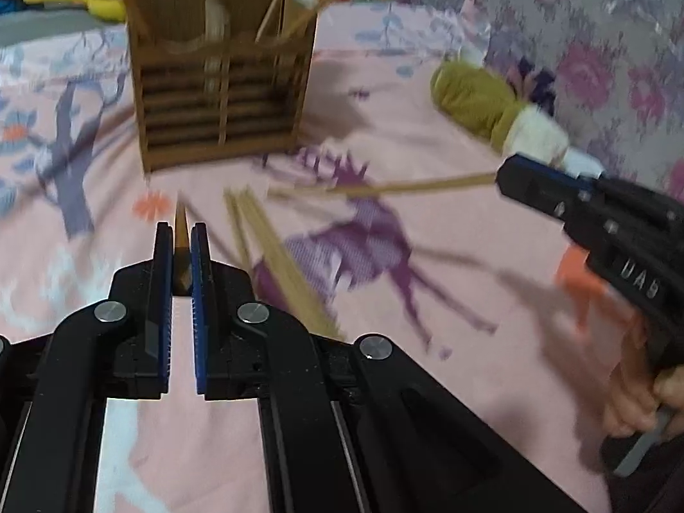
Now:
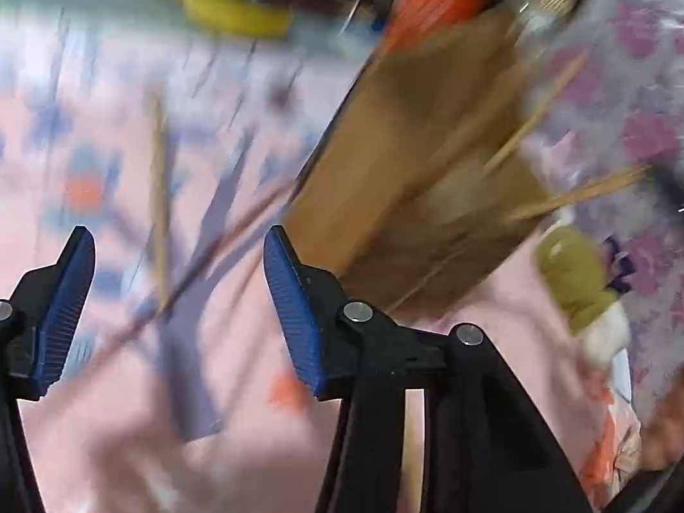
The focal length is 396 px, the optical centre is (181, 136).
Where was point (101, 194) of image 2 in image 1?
[25, 129]
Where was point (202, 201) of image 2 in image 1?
[91, 115]
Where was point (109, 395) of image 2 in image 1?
[30, 225]
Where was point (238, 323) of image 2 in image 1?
[116, 173]
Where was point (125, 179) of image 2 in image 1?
[42, 117]
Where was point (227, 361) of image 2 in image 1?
[107, 195]
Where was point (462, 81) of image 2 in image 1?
out of view
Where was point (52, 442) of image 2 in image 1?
out of view
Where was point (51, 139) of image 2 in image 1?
out of view
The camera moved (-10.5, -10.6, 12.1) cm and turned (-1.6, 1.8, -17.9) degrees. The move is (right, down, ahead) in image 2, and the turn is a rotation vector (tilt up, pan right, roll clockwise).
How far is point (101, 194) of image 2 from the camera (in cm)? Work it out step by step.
In image 1: (25, 129)
Lens distortion: too large to triangulate
Depth ≈ 25.4 cm
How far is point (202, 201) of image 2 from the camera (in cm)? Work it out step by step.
In image 1: (91, 115)
Lens distortion: small
Without the rotation = (91, 115) rotated by (1.6, -1.8, 17.9) degrees = (90, 75)
Disparity in y = 75 − 201 = -126 px
Pixels from centre = 75 − 136 = -61 px
Depth = (focal length × move down − pixels from centre × move ahead) / disparity = (396 × (-10.6) − (-61) × 12.1) / (-126) = (-4197.6 − (-738.1)) / (-126) = -3459.5 / (-126) = 27.5 cm
